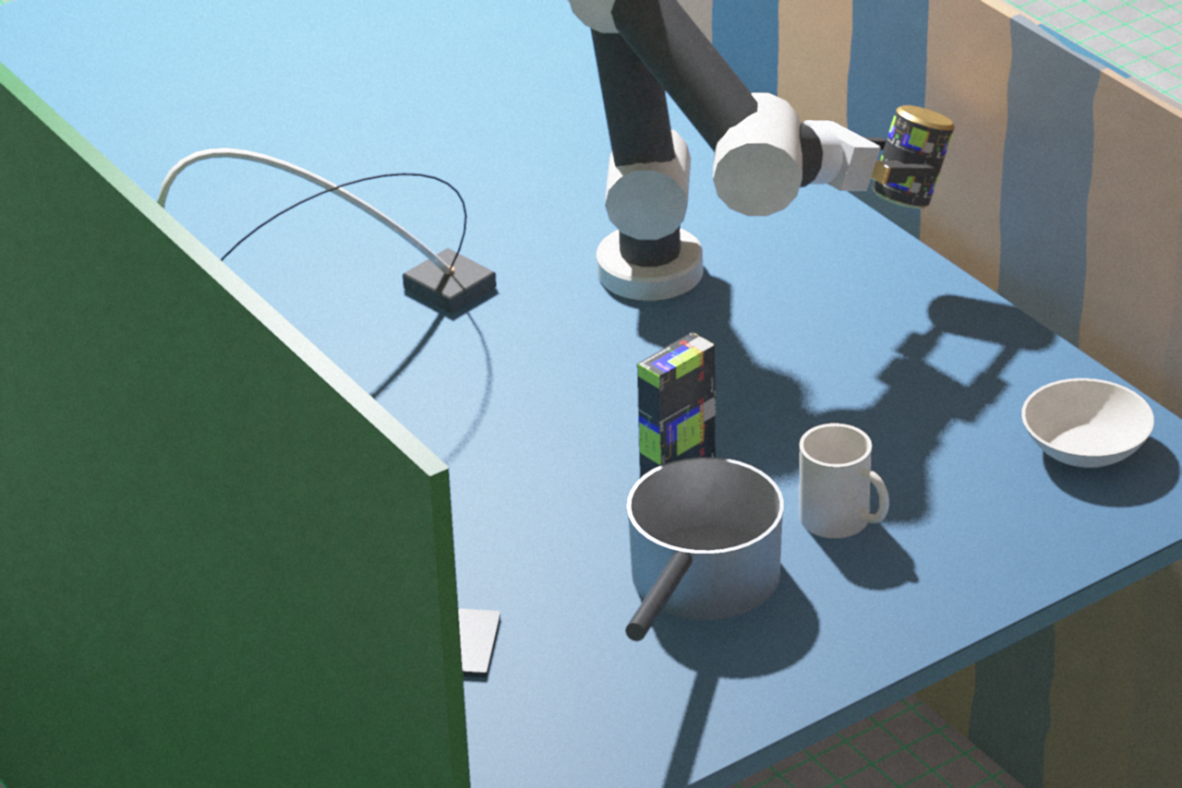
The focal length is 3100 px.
At what distance from the camera does point (582, 705) appear? Round it. Use a full sentence.
Relative to the camera, point (582, 705) sits at a depth of 326 centimetres.
From the camera's viewpoint, is point (134, 148) closer in than the box at (676, 403)? Return a boolean.
false
How far is the pot at (703, 541) from me, looking through this camera? Round it. Use a full sentence.
The depth of the pot at (703, 541) is 347 centimetres.
Can you measure point (582, 705) to the box at (676, 403)? Round it. Use a full sentence.
The distance of point (582, 705) from the box at (676, 403) is about 39 centimetres.
Give the 3D distance separating the can at (915, 147) and the pot at (703, 541). Round it. Use a full sentence.
The straight-line distance between the can at (915, 147) and the pot at (703, 541) is 61 centimetres.
Depth estimate for the mug at (838, 482), please. Round it. Use a full sentence.
Judging by eye, the mug at (838, 482) is 343 centimetres from the camera.
Is the can at (915, 147) at less than 500 centimetres from the camera? Return a boolean.
true
